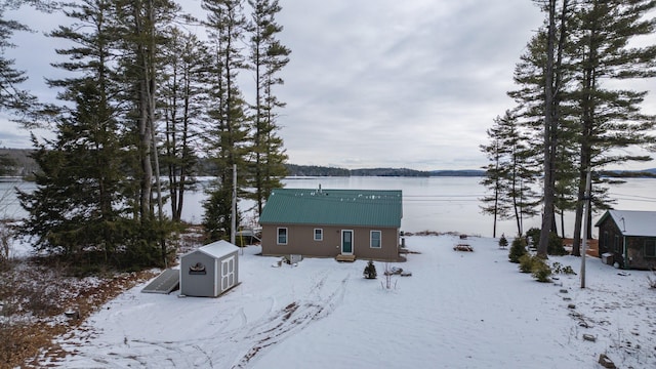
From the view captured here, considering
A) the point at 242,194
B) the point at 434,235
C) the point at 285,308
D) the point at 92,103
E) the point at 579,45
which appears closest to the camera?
the point at 285,308

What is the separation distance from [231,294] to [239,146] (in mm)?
11711

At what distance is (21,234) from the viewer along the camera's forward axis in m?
13.0

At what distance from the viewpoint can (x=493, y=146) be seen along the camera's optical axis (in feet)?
90.2

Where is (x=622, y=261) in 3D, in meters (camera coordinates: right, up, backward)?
(13.48, -3.54, -15.90)

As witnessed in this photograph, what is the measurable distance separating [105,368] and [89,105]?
9963 mm

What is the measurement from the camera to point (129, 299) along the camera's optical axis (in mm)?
11180

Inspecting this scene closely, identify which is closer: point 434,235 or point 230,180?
point 230,180

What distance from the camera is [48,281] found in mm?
11234

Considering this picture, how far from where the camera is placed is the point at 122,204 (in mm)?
14227

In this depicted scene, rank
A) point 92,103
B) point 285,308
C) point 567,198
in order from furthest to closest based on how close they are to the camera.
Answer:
point 567,198 → point 92,103 → point 285,308

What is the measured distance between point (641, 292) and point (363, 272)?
9.81 meters

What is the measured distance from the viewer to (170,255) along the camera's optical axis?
15.0m

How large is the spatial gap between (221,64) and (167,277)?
519 inches

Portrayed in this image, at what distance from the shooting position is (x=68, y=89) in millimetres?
15117

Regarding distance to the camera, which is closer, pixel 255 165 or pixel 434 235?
pixel 255 165

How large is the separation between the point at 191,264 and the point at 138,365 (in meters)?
4.69

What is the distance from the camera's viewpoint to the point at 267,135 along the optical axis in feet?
76.8

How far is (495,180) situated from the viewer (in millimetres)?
27312

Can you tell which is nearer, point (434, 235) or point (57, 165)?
point (57, 165)

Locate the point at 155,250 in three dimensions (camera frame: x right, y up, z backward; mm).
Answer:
(-7245, -2773, -14578)

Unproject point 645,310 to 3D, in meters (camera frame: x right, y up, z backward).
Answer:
(9.29, -3.68, -10.18)

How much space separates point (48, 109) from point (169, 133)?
11.1 metres
